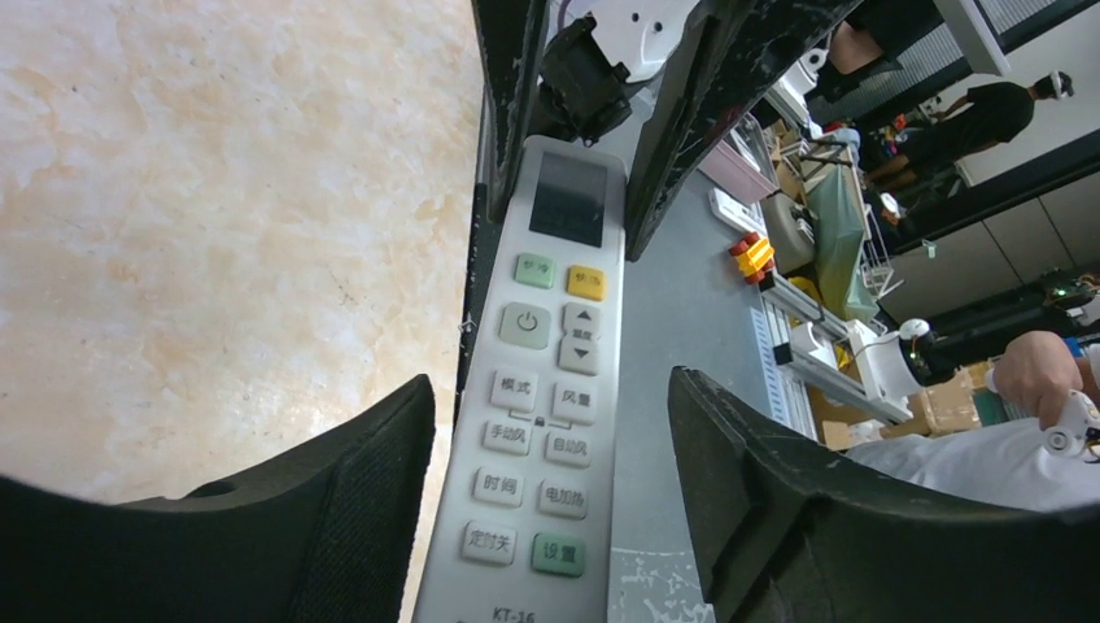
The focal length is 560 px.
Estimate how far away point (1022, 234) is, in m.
3.454
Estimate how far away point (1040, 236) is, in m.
3.431
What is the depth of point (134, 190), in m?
0.307
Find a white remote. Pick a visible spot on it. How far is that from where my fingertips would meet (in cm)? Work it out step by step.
Where the fingertips would meet: at (559, 384), depth ≈ 14.9 cm
White remote: at (520, 537), depth ≈ 10.7 cm
Forward = object depth - fingertip depth = 10.7 - 14.9 = -4.2 cm
Right of the fingertips ≈ -0.7 cm
Down from the fingertips ≈ 2.4 cm
Straight-line distance = sqrt(forward^2 + right^2 + down^2) = sqrt((-4.2)^2 + (-0.7)^2 + 2.4^2) = 4.9 cm
